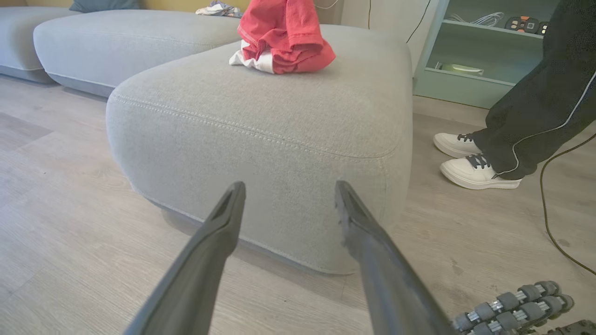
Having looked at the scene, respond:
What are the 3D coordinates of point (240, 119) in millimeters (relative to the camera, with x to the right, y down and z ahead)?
(-78, -58, 321)

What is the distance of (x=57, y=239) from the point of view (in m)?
0.528

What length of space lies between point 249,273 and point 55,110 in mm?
1273

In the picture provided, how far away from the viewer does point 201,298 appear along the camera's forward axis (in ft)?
0.206

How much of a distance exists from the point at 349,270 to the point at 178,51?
862 mm

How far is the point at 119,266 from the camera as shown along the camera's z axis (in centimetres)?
48.8

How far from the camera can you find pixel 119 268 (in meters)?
0.485

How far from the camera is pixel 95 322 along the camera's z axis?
403 millimetres

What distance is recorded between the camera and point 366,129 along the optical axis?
310 mm

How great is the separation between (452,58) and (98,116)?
1.901 metres

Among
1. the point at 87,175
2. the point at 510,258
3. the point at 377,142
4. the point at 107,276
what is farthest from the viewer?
the point at 87,175

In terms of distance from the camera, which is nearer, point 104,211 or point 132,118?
point 132,118

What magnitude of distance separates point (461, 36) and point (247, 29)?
4.709 feet

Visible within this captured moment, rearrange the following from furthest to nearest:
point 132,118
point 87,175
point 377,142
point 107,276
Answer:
point 87,175 > point 107,276 > point 132,118 > point 377,142

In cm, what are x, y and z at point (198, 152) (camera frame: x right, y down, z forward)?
(-14.7, -1.3, 34.7)

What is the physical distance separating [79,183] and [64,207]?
99 mm

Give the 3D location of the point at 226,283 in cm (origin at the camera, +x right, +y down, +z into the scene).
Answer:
(-14.4, 25.7, 47.6)

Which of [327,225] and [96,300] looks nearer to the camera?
[327,225]

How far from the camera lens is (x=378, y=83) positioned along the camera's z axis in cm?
42.2

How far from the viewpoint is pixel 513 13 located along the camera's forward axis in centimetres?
111.8

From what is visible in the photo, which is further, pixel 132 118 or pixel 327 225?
pixel 132 118

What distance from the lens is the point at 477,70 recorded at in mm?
1304

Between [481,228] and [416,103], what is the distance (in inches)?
35.29
